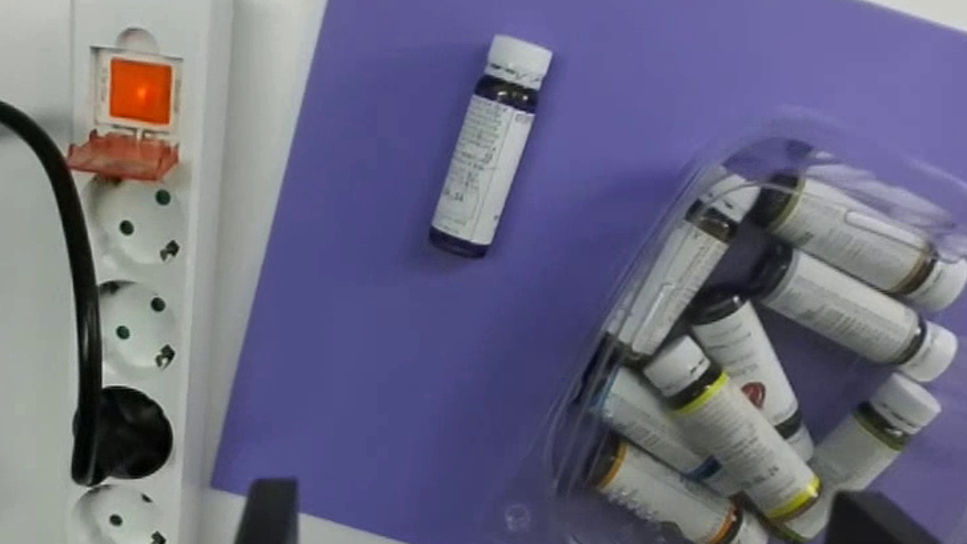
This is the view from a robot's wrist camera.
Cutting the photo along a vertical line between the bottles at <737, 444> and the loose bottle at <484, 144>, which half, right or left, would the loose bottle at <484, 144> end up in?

left

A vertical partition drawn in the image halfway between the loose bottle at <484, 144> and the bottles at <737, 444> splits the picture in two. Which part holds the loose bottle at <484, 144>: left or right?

left

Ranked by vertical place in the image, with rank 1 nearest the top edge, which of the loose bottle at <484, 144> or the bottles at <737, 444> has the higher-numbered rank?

the bottles

